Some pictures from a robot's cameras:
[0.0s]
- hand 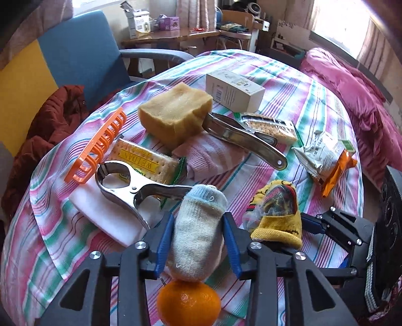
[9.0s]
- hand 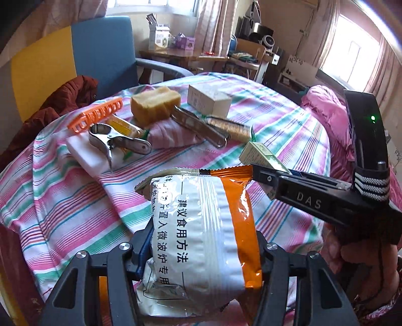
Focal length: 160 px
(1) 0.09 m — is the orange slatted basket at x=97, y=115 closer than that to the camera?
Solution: no
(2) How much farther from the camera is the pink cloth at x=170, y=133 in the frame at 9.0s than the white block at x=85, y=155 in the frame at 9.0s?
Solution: 0.055 m
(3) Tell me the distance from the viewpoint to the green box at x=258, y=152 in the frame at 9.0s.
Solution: 0.172 m
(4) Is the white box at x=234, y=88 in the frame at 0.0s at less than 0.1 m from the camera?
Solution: no
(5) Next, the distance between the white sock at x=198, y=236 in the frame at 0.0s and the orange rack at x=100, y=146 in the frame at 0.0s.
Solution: 0.145 m
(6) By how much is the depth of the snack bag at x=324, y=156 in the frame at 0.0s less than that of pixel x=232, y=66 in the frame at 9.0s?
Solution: 1.251 m
